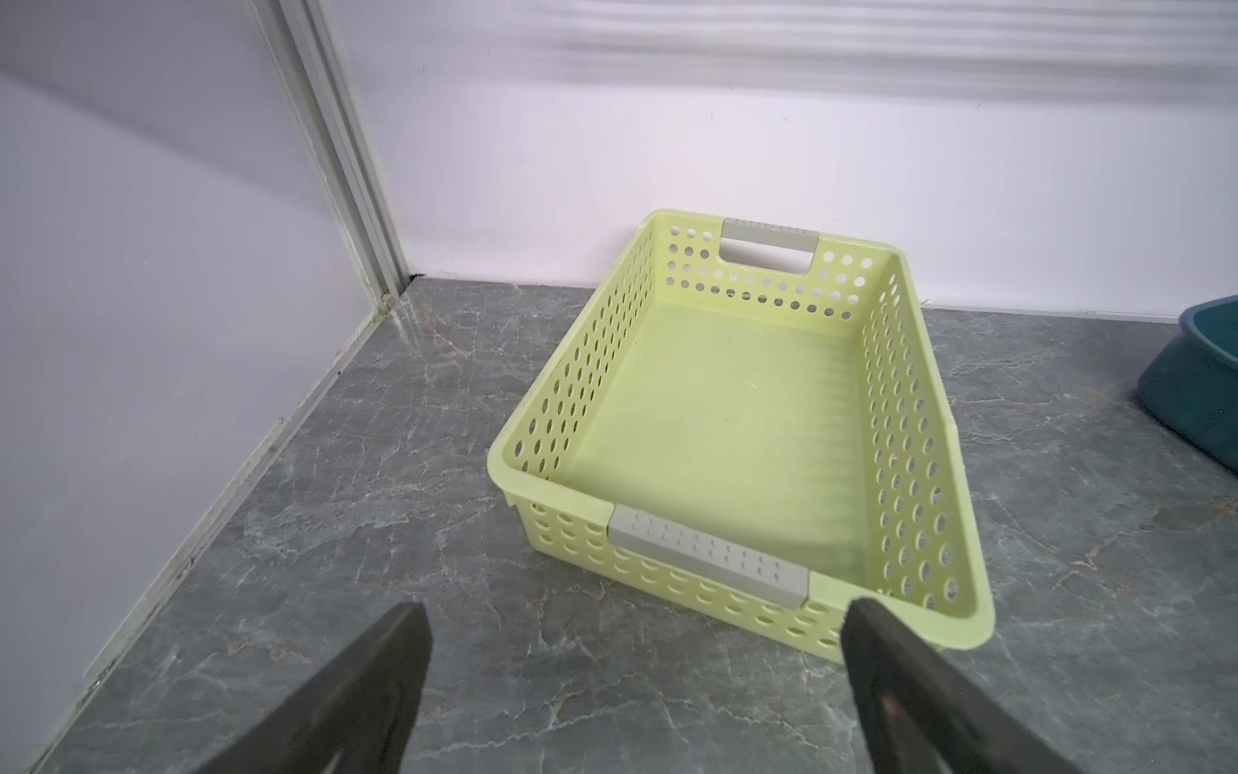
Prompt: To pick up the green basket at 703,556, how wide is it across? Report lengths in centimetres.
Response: 21.2 centimetres

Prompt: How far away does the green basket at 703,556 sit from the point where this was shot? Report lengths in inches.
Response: 6.8 inches

